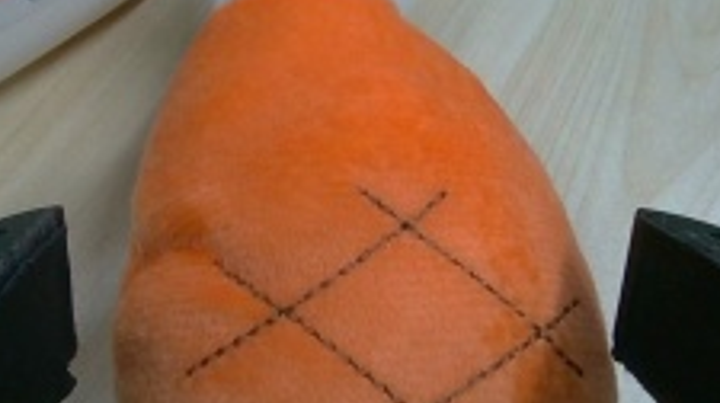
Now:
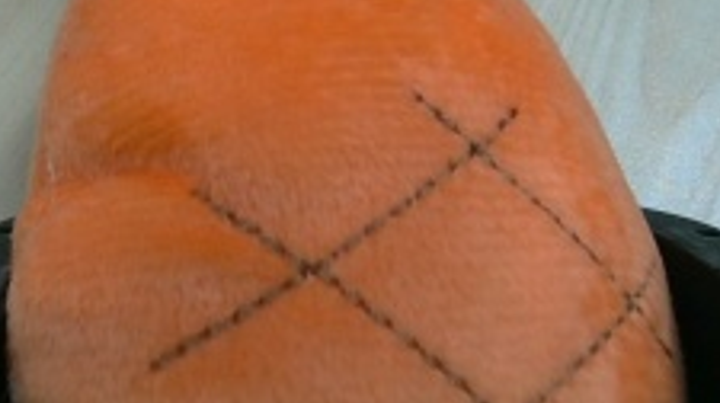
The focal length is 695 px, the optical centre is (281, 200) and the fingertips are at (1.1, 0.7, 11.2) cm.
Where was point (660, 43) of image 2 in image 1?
[639, 138]
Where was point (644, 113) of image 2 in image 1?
[625, 194]
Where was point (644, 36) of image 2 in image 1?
[626, 132]
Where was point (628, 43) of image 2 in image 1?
[613, 137]
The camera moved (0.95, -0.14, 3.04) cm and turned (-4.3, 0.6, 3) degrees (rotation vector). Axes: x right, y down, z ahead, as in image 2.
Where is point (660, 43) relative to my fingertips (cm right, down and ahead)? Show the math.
In image 1: (639, 138)
Lens distortion: small
Corrected for the turn = (639, 138) rotated by (4.3, -0.6, -3) degrees = (628, 67)
Disparity in x = 628 − 660 = -32 px
Pixels from centre = 628 − 281 = 347 px
Depth = (focal length × move right − pixels from centre × move ahead) / disparity = (695 × 0.95 − 347 × 3.04) / (-32) = (660.25 − 1054.88) / (-32) = -394.63 / (-32) = 12.3 cm
Right of the camera = (x − centre x) × depth / focal length = (660 − 281) × 12.3 / 695 = 6.7 cm
Down from the camera = (y − centre y) × depth / focal length = (43 − 200) × 12.3 / 695 = -2.8 cm
From the fingertips = (right, down, depth) − fingertips = (6.7, -2.8, 12.3) − (1.1, 0.7, 11.2) = (5.6, -3.5, 1.1) cm
Between the fingers? no
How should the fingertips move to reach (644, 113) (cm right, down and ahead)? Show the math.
In image 1: (625, 194)
Lens distortion: small
Corrected for the turn = (625, 194) rotated by (4.3, -0.6, -3) degrees = (615, 124)
Disparity in x = 615 − 644 = -29 px
Pixels from centre = 615 − 281 = 334 px
Depth = (focal length × move right − pixels from centre × move ahead) / disparity = (695 × 0.95 − 334 × 3.04) / (-29) = (660.25 − 1015.36) / (-29) = -355.11 / (-29) = 12.2 cm
Right of the camera = (x − centre x) × depth / focal length = (644 − 281) × 12.2 / 695 = 6.4 cm
Down from the camera = (y − centre y) × depth / focal length = (113 − 200) × 12.2 / 695 = -1.5 cm
From the fingertips = (right, down, depth) − fingertips = (6.4, -1.5, 12.2) − (1.1, 0.7, 11.2) = (5.3, -2.2, 1.0) cm
Between the fingers? no
